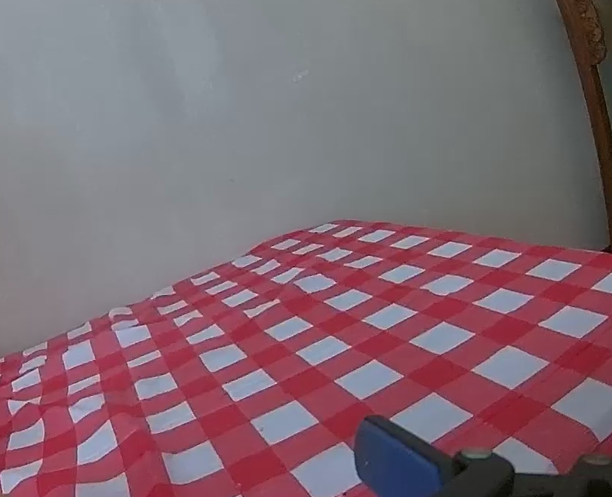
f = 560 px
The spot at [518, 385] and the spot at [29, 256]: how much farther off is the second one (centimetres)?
~35.1 cm.
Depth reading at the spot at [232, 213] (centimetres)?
~71.5 cm.
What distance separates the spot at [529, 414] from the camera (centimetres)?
~23.9 cm.
